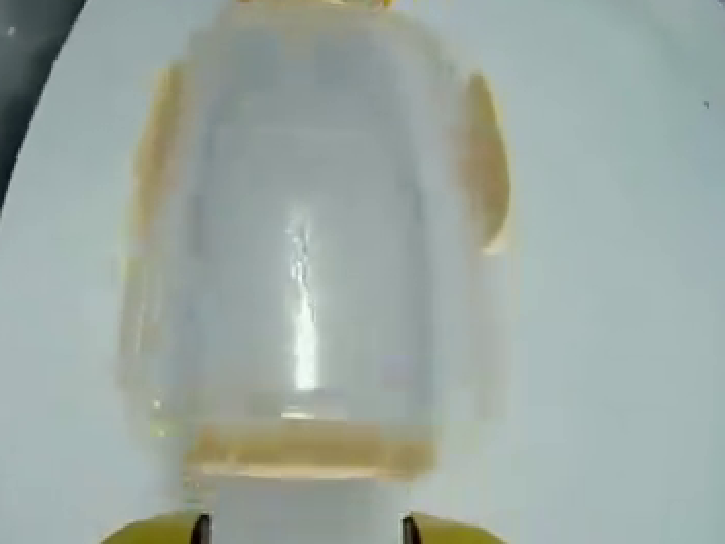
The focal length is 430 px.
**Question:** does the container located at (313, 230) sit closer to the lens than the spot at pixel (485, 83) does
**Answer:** yep

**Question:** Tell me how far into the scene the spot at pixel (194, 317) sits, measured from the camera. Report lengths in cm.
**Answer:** 17.7 cm

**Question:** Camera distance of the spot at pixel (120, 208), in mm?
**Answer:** 189 mm

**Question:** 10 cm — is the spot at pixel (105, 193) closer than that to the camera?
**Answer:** nope

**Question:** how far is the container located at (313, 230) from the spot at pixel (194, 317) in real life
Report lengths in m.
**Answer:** 0.066 m

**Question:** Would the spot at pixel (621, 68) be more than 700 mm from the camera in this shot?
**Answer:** nope

